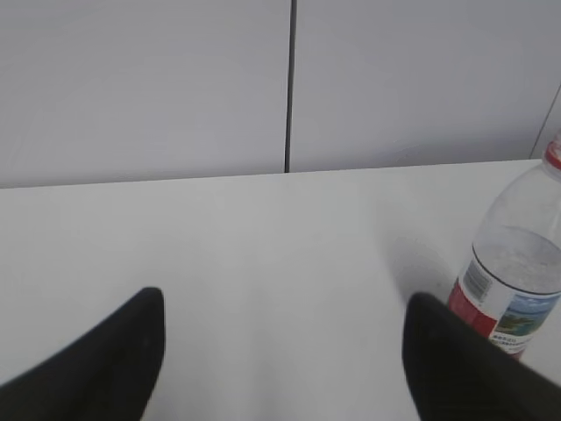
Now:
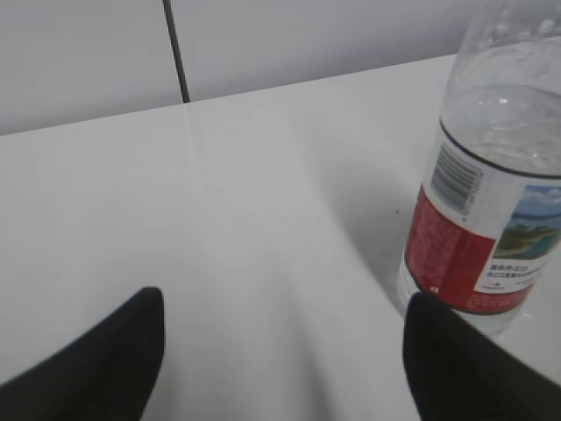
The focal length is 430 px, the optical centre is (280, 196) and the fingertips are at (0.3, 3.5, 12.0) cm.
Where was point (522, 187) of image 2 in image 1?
[513, 294]
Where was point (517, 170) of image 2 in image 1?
[510, 285]
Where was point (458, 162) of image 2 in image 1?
[480, 272]
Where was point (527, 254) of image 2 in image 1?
[515, 332]
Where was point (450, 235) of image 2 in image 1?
[471, 312]
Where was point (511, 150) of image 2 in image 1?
[508, 274]
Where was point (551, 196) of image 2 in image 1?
[529, 302]
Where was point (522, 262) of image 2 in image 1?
[513, 337]
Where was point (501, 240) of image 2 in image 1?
[500, 322]
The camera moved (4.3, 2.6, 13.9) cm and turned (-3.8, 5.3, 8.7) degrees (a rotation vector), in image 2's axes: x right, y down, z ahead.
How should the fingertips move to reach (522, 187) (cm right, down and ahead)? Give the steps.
Match in image 1: (513, 294)
Lens distortion: small
Without the rotation = (513, 294) rotated by (3.8, -5.3, -8.7) degrees = (471, 230)
Disparity in x = 471 − 522 = -51 px
Pixels from centre = 471 − 280 = 191 px
Depth = (focal length × move right − pixels from centre × move ahead) ÷ disparity = (430 × 4.3 − 191 × 13.9) ÷ (-51) = (1849 − 2654.9) ÷ (-51) = -805.9 ÷ (-51) = 15.8 cm
Right of the camera = (x − centre x) × depth ÷ focal length = (522 − 280) × 15.8 ÷ 430 = 8.9 cm
Down from the camera = (y − centre y) × depth ÷ focal length = (187 − 196) × 15.8 ÷ 430 = -0.3 cm
Offset = (right, down, depth) − fingertips = (8.9, -0.3, 15.8) − (0.3, 3.5, 12.0) = (8.6, -3.8, 3.8) cm
Is that point where the fingertips would close? no
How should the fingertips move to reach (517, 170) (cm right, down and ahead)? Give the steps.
Match in image 1: (510, 285)
Lens distortion: small
Without the rotation = (510, 285) rotated by (3.8, -5.3, -8.7) degrees = (468, 222)
Disparity in y = 222 − 170 = 52 px
Pixels from centre = 222 − 196 = 26 px
Depth = (focal length × move down − pixels from centre × move ahead) ÷ disparity = (430 × 2.6 − 26 × 13.9) ÷ 52 = (1118 − 361.4) ÷ 52 = 756.6 ÷ 52 = 14.6 cm
Right of the camera = (x − centre x) × depth ÷ focal length = (517 − 280) × 14.6 ÷ 430 = 8.0 cm
Down from the camera = (y − centre y) × depth ÷ focal length = (170 − 196) × 14.6 ÷ 430 = -0.9 cm
Offset = (right, down, depth) − fingertips = (8.0, -0.9, 14.6) − (0.3, 3.5, 12.0) = (7.7, -4.4, 2.6) cm
Is that point where the fingertips would close? no
